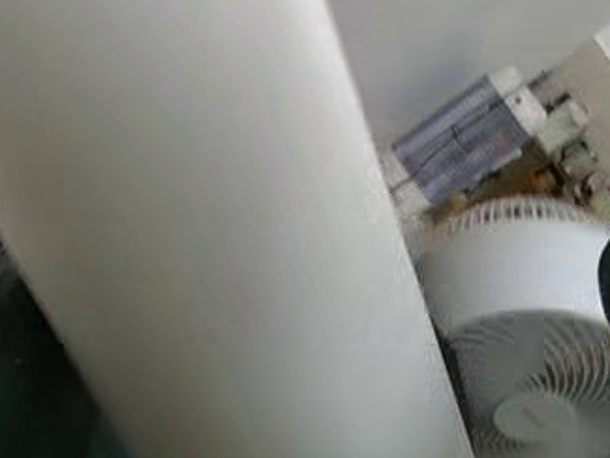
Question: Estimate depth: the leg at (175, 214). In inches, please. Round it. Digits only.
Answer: 2

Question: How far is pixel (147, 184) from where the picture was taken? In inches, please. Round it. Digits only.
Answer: 2

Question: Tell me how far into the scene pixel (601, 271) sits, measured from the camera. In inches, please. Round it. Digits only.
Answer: 4

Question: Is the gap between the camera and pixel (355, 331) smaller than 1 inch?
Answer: Nope

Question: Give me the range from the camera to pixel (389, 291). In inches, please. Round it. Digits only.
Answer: 3

